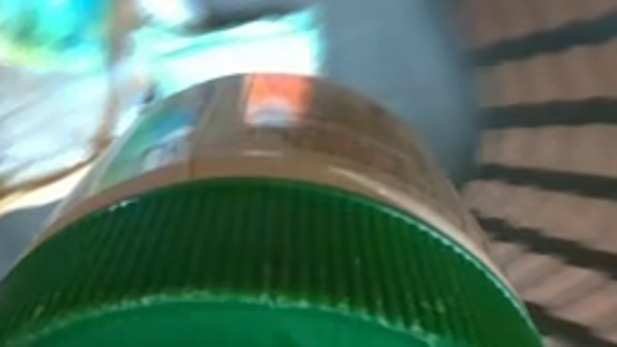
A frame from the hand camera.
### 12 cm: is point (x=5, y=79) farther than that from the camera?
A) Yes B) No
A

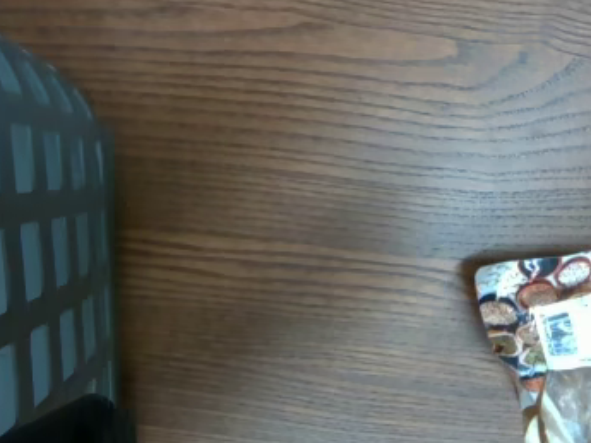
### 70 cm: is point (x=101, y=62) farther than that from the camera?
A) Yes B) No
B

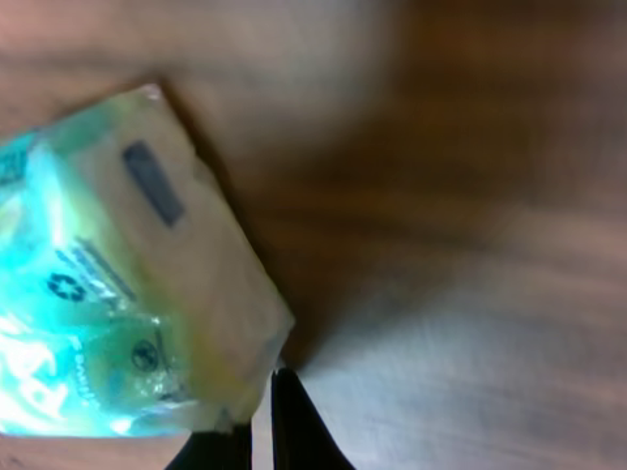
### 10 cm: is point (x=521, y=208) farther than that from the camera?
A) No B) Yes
A

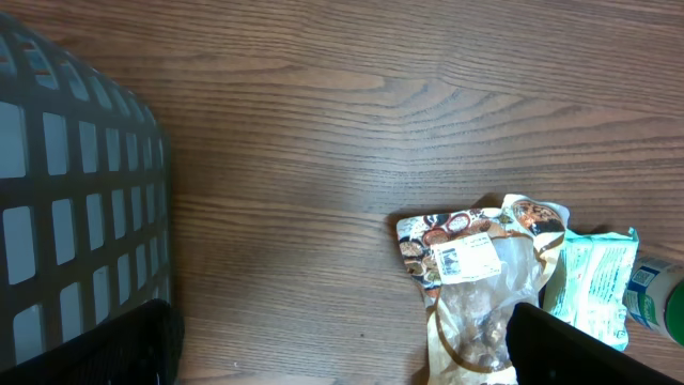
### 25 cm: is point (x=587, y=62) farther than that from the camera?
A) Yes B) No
A

